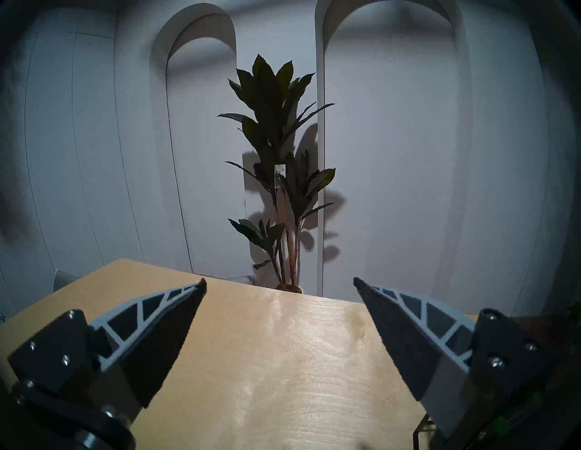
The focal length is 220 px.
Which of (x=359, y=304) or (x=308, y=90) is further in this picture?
(x=308, y=90)

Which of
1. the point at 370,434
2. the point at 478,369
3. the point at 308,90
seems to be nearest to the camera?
the point at 478,369

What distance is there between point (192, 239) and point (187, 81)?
4.428 feet

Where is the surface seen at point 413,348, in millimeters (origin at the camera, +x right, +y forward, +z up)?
(46, 71, -45)

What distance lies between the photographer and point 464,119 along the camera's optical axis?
1.01 m

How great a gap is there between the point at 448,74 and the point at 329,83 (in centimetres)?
69.8

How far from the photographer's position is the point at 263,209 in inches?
57.73

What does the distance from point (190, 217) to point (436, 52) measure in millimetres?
2161

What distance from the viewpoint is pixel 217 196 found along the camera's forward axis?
5.890 ft

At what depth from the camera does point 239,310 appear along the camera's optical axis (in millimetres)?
500

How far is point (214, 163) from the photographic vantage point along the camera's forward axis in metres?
1.71

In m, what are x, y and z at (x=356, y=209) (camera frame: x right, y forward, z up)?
(0.483, 1.448, 0.090)

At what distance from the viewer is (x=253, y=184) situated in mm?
1444

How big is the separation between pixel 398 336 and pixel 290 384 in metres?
0.32

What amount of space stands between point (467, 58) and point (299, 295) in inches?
54.52

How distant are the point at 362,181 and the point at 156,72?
1768 mm

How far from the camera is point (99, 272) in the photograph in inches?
26.54

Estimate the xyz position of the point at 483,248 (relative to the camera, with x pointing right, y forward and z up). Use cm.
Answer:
(110.3, 105.6, -14.0)

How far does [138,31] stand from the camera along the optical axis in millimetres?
1369

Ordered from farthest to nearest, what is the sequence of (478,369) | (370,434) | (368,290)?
(370,434) → (368,290) → (478,369)

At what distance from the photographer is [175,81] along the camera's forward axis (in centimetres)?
162.3

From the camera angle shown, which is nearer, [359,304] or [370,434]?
[370,434]

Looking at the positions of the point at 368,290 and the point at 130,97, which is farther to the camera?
the point at 130,97
